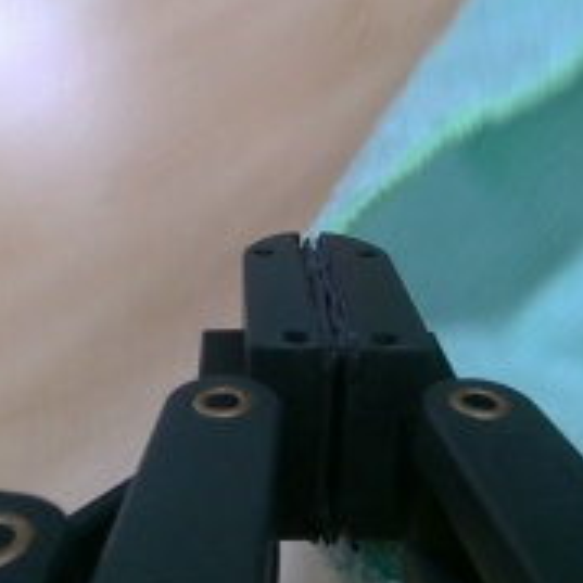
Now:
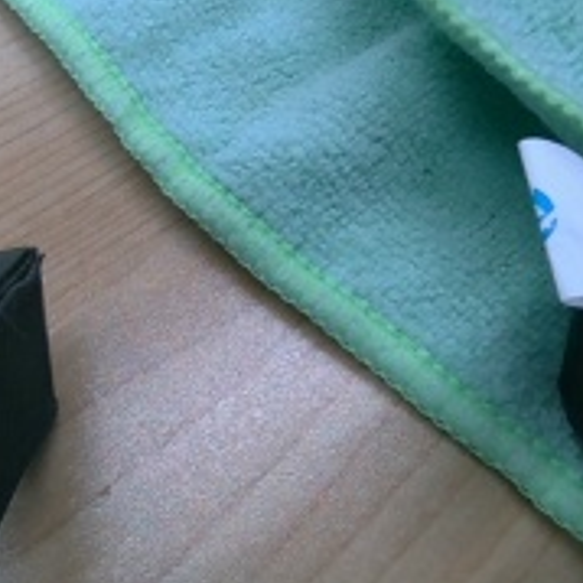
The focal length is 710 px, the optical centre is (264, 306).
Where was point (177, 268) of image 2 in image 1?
out of view
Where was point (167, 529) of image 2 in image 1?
out of view
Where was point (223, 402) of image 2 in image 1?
out of view
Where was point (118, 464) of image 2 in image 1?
out of view
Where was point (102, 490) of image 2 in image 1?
out of view
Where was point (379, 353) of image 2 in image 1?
out of view
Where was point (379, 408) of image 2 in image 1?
out of view
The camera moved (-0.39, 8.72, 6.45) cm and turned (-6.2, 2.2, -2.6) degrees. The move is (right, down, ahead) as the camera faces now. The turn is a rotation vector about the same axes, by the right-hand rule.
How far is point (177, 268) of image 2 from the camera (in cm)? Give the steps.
Same point in image 1: out of view, so can't triangulate
Depth by eye: about 11.3 cm
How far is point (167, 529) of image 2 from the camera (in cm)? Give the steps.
Same point in image 1: out of view, so can't triangulate
Depth by eye: about 9.6 cm
